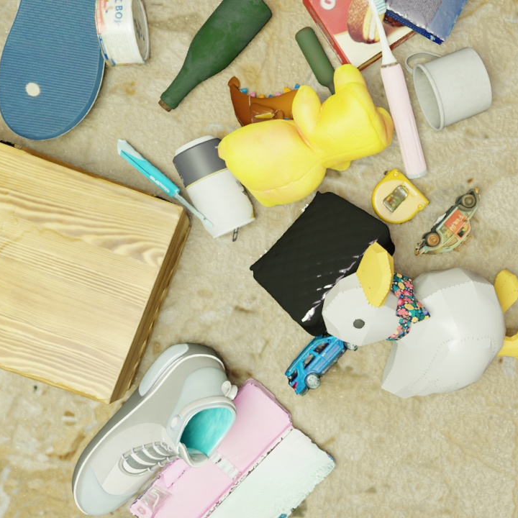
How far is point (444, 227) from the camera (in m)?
0.800
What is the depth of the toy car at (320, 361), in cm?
82.8
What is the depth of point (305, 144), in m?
0.726
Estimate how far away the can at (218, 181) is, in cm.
80.4
